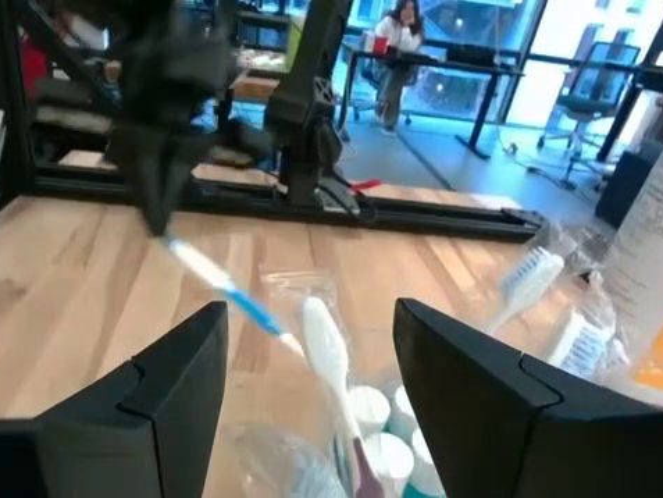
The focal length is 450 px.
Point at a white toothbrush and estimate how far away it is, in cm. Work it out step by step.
Pixel: (524, 285)
Edges: (506, 276), (533, 304)
Span in pixels = √((533 - 506)² + (304 - 276)²) = 39 px
Real span ≈ 1.7 cm
Depth = focal length × real span / span in pixels = 450 × 1.7 / 39 = 19.6 cm
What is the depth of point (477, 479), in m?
0.073
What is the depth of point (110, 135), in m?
0.323
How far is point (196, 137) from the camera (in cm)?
35.1
